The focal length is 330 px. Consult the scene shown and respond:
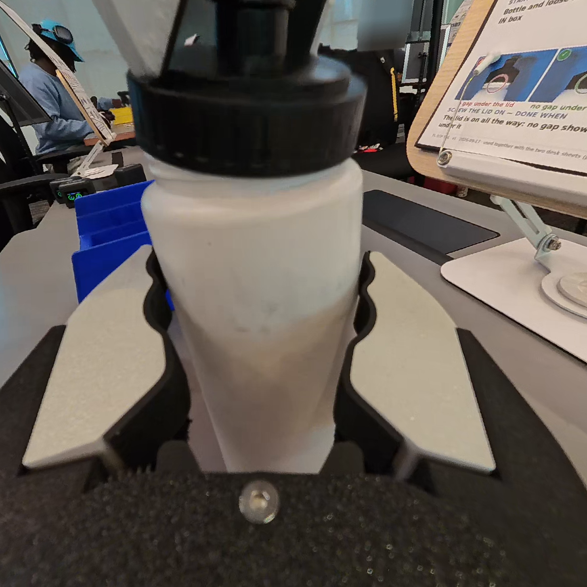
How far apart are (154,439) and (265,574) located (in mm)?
36

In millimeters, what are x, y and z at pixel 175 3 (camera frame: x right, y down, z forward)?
(-23, -57, 58)

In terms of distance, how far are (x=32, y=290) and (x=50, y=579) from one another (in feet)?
1.672

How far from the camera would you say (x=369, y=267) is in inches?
4.56

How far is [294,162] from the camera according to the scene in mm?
74

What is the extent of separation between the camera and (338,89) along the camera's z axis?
0.243ft

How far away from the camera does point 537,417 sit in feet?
0.237

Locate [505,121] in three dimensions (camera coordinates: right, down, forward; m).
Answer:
(0.160, -0.134, 0.260)

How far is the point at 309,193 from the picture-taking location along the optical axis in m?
0.081

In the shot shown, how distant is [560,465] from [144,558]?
0.070 metres

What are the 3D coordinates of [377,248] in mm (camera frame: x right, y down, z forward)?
(107, -63, 441)

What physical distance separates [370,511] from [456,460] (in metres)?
0.022

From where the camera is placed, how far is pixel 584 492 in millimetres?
62

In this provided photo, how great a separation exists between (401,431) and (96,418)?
5.9cm

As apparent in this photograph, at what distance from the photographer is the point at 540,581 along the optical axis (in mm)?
51

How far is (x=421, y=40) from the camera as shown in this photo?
87.8 centimetres

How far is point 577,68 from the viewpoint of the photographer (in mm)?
230

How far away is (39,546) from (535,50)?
1.213ft
